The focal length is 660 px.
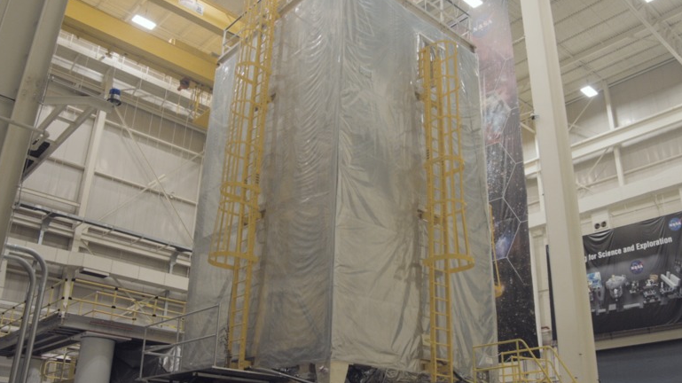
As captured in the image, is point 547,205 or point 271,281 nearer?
point 271,281

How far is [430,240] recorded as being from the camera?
13.3 meters

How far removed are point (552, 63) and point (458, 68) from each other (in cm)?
416

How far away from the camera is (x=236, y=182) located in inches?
536

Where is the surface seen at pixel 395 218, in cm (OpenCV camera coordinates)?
(110, 54, 1310)

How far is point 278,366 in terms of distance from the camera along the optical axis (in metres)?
12.0

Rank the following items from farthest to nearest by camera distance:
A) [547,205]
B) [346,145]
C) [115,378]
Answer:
[115,378] → [547,205] → [346,145]

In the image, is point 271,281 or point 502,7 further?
point 502,7

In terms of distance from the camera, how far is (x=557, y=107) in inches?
701

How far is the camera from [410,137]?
14.1m

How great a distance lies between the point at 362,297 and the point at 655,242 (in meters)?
19.8

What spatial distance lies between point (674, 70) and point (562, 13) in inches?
263

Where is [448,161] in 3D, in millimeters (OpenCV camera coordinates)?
(2362, -654, 14413)

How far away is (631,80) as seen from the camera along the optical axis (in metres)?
32.4

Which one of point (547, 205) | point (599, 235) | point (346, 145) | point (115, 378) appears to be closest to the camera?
point (346, 145)

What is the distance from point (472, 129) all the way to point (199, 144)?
72.2 feet

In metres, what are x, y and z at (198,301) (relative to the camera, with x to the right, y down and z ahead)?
(-3.20, 2.48, 14.88)

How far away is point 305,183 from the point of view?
12977 millimetres

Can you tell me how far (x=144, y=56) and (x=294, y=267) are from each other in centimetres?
1904

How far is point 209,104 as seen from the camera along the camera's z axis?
3505cm

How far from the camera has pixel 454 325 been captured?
13.4 metres

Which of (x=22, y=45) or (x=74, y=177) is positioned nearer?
(x=22, y=45)

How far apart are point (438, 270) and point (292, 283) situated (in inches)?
117
